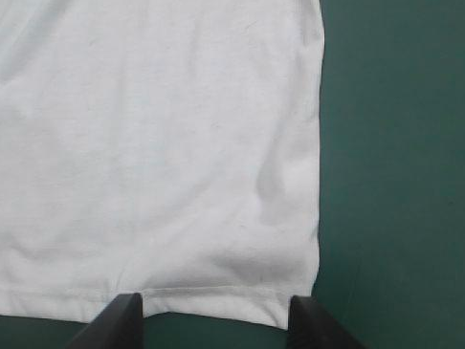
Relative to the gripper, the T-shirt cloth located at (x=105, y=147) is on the left.
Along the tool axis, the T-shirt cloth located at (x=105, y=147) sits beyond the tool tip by 21 cm.
